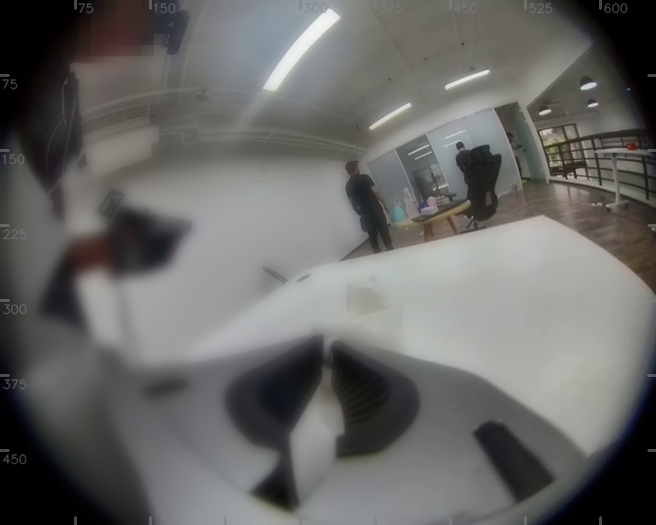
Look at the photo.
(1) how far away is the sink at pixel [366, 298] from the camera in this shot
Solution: About 0.20 meters
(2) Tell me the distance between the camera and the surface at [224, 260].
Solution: About 1.94 meters
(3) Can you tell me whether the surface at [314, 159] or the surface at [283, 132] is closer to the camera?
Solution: The surface at [283, 132]
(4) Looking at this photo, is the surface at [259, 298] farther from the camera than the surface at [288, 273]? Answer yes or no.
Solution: No
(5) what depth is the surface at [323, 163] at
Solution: About 3.73 meters
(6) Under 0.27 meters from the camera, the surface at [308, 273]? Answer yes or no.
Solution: No
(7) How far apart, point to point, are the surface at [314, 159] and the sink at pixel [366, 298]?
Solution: About 4.24 meters
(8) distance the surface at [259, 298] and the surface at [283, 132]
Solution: About 2.83 meters
